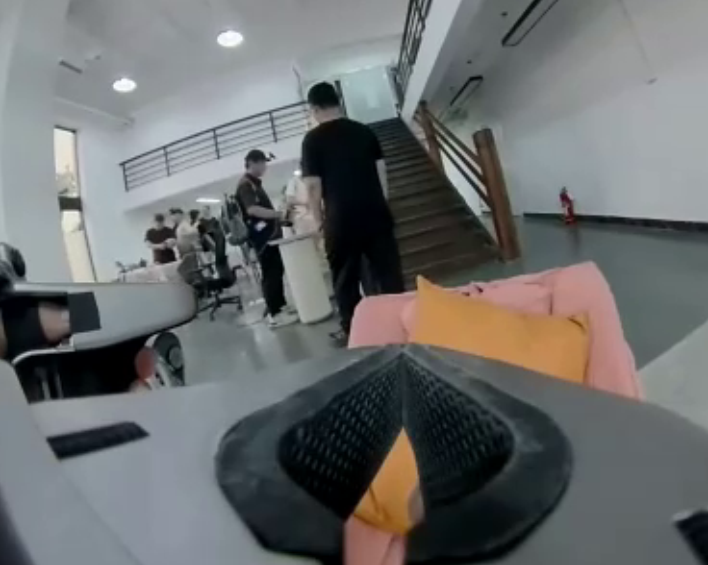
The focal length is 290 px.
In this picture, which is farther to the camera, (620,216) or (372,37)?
(372,37)

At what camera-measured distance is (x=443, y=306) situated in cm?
56.9

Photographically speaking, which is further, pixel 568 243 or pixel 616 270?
pixel 568 243

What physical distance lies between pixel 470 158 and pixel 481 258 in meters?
1.067

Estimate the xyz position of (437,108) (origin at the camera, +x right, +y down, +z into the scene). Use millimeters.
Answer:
(1425, -3016, 4291)

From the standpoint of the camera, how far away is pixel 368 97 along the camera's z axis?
18.134 ft

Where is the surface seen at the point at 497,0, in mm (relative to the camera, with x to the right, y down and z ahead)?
(1296, -2603, 1664)

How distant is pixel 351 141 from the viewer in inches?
56.23

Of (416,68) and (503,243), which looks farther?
(416,68)

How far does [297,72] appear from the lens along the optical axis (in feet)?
17.529

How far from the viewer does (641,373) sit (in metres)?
0.782

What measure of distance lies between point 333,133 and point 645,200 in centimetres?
270.3

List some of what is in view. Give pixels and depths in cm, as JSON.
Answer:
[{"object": "cushion", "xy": [501, 333], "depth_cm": 51.4}, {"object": "staircase", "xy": [428, 204], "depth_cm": 327.6}]

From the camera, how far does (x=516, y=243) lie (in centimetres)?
235.0

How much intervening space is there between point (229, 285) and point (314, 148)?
8.428 ft

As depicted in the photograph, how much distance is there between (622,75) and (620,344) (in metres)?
2.649

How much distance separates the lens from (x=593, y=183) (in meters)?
2.301

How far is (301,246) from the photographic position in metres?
2.364
